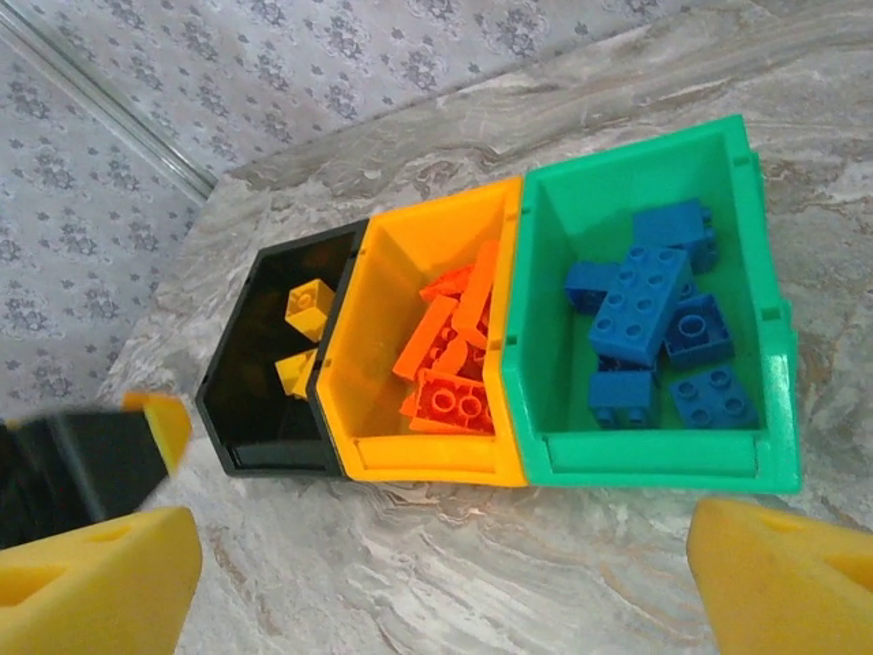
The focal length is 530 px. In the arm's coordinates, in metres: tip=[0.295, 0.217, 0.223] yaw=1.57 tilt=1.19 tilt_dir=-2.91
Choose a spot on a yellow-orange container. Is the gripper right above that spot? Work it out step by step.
Yellow-orange container: pixel (423, 457)
Spot straight below the gripper: below the image
Offset right in the image ≈ -0.105 m
Offset up in the image ≈ 0.106 m
Image right, in the arm's axes = (cos(yaw), sin(yaw)) = (cos(1.57), sin(1.57)) = (0.001, 1.000)
Image up, in the arm's axes = (-sin(yaw), cos(yaw)) = (-1.000, 0.001)
Move = offset right × image right + offset up × image up = -0.105 × (0.001, 1.000) + 0.106 × (-1.000, 0.001) = (-0.106, -0.105) m
Target = tip + move = (0.295, 0.217) + (-0.106, -0.105) = (0.189, 0.112) m
Length of the move = √((-0.106)² + (-0.105)²) = 0.149 m
Lined up (within 0.02 m)? 0.149 ≥ 0.02, so no
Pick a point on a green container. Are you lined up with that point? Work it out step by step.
Green container: pixel (655, 457)
Spot straight below the gripper: below the image
Offset right in the image ≈ 0.018 m
Offset up in the image ≈ 0.075 m
Image right, in the arm's axes = (cos(yaw), sin(yaw)) = (cos(1.57), sin(1.57)) = (0.001, 1.000)
Image up, in the arm's axes = (-sin(yaw), cos(yaw)) = (-1.000, 0.001)
Move = offset right × image right + offset up × image up = 0.018 × (0.001, 1.000) + 0.075 × (-1.000, 0.001) = (-0.075, 0.018) m
Target = tip + move = (0.295, 0.217) + (-0.075, 0.018) = (0.220, 0.235) m
Length of the move = √((-0.075)² + 0.018²) = 0.077 m
Lined up (within 0.02 m)? 0.077 ≥ 0.02, so no
